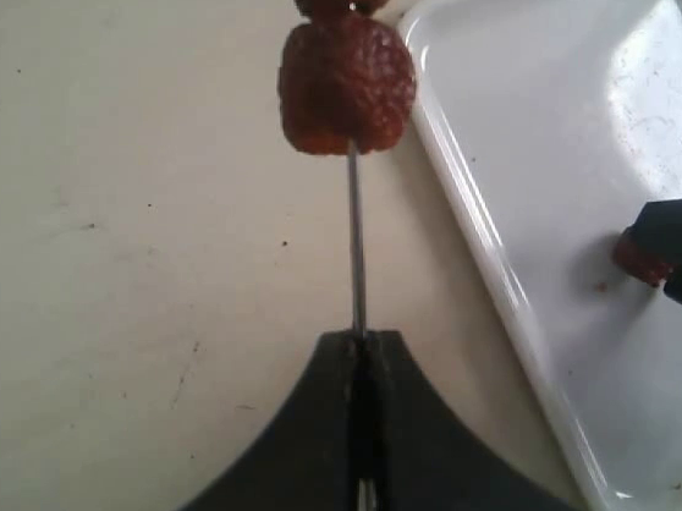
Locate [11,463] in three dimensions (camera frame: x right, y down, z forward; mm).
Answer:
(-113, 71, 215)

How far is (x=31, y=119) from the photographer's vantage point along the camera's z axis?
0.226 metres

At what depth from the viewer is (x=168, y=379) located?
231 millimetres

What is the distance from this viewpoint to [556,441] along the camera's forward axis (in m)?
0.273

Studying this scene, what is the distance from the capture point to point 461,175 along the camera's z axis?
27.0cm

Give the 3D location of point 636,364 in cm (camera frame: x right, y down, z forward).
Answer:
(13.9, 5.1, 28.7)

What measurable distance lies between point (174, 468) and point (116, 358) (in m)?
0.046

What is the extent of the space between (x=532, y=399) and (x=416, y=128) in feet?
0.429

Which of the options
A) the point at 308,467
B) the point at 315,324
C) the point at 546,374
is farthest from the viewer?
the point at 546,374

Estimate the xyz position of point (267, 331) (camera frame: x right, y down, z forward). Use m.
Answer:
(-0.029, 0.030, 0.243)

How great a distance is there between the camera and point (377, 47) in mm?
105

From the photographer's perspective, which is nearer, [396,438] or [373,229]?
[396,438]

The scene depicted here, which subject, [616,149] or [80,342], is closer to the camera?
[80,342]

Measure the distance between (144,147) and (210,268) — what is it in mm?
54

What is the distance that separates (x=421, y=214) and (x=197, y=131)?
102 mm

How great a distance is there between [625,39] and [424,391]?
28.3cm

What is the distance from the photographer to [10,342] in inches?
8.58

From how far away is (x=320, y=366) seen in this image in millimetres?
102

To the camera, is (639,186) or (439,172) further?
(639,186)

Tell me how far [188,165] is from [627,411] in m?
0.225

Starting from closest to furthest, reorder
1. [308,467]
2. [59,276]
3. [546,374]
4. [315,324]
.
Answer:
[308,467] < [59,276] < [315,324] < [546,374]

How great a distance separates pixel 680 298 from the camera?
0.272 m

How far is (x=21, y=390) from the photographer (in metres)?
0.218
